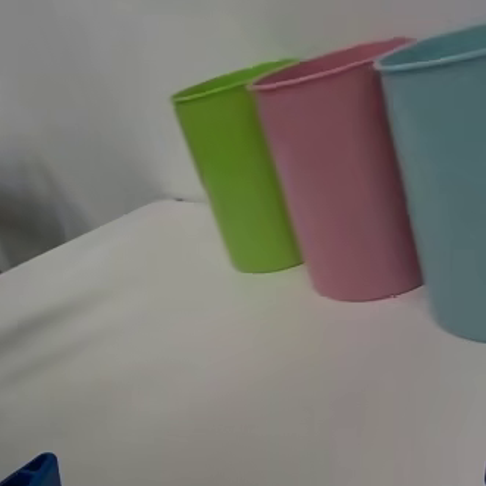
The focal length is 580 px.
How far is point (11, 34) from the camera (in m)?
1.422
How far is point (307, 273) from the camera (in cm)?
67.5
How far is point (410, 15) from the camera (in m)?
0.571
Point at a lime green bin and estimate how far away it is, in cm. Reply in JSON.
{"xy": [223, 131], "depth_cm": 63.1}
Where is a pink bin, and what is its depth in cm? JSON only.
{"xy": [331, 144], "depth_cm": 50.2}
